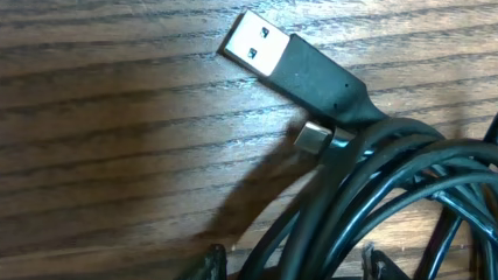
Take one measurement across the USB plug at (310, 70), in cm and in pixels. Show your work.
Real span ≈ 1.4 cm
Edge pixels: (291, 99), (321, 54)
Apparent span = sqrt((321 - 291)^2 + (99 - 54)^2) = 54 px
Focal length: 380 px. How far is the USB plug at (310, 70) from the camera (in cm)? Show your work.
Depth = focal length * real span / apparent span = 380 * 1.4 / 54 = 9.9 cm
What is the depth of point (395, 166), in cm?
9.7
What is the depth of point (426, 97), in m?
0.117
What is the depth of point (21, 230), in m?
0.086
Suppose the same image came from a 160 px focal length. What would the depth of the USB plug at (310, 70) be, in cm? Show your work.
Depth = focal length * real span / apparent span = 160 * 1.4 / 54 = 4.1 cm
